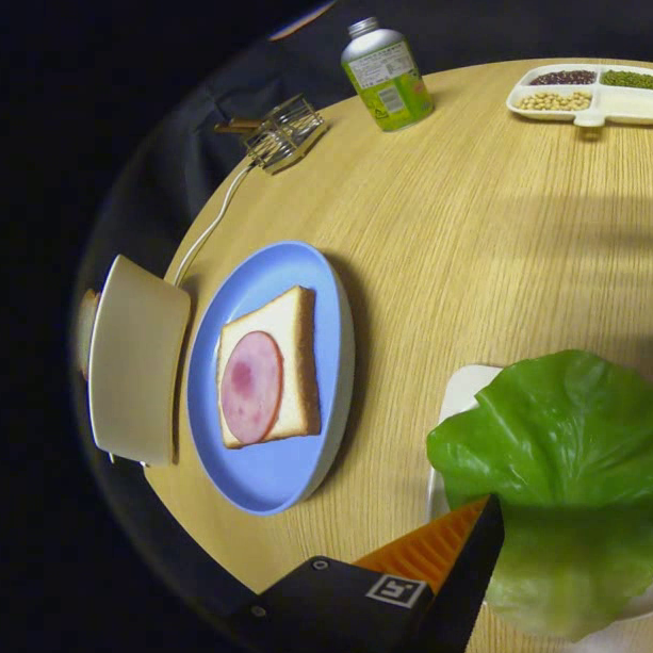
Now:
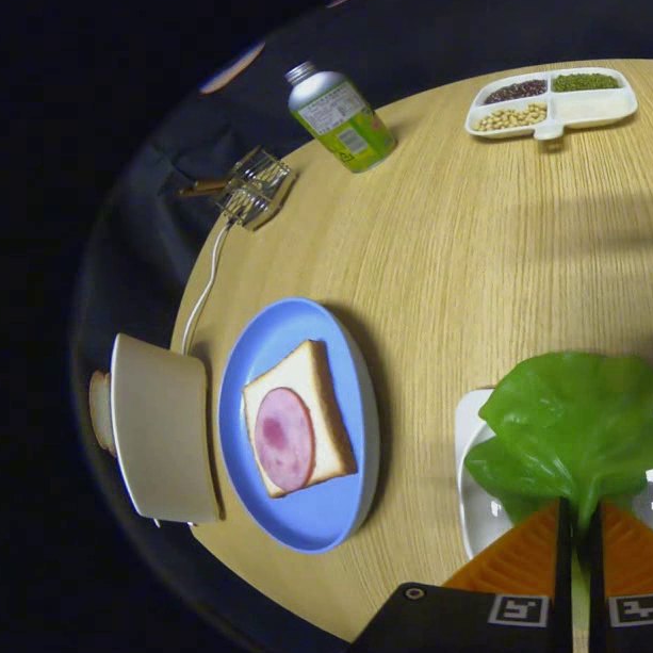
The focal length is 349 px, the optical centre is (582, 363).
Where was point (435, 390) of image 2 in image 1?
[419, 358]
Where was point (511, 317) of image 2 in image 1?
[514, 297]
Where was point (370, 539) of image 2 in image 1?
[320, 508]
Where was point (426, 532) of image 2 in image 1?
[381, 509]
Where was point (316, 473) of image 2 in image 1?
[277, 428]
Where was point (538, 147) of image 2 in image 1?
[575, 134]
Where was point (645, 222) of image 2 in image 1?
out of view
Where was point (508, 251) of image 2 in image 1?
[525, 230]
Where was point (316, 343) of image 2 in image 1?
[306, 291]
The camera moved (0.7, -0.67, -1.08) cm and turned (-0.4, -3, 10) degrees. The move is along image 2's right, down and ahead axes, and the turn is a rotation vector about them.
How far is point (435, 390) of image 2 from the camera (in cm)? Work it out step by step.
In image 1: (419, 358)
Lens distortion: too large to triangulate
Estimated depth ≈ 19.7 cm
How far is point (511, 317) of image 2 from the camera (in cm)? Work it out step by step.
In image 1: (514, 297)
Lens distortion: too large to triangulate
Estimated depth ≈ 20.2 cm
